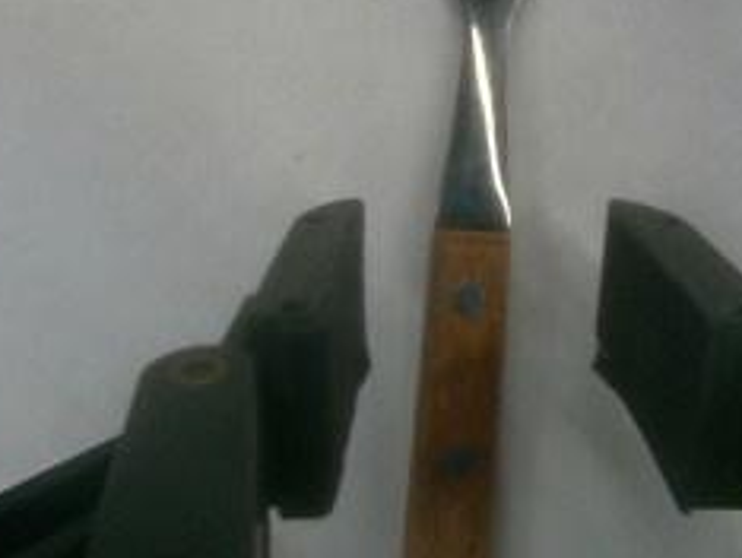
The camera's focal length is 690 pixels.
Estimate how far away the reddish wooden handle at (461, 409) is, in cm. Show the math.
True size ≈ 1.4 cm
Opposite edges: (415, 407), (498, 412)
Size in the image = √((498 − 415)² + (412 − 407)²) = 83 px
Depth = focal length × true size ÷ size in the image = 690 × 1.4 ÷ 83 = 11.6 cm
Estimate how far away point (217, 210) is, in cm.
13.1
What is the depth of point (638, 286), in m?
0.09
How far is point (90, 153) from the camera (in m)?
0.13
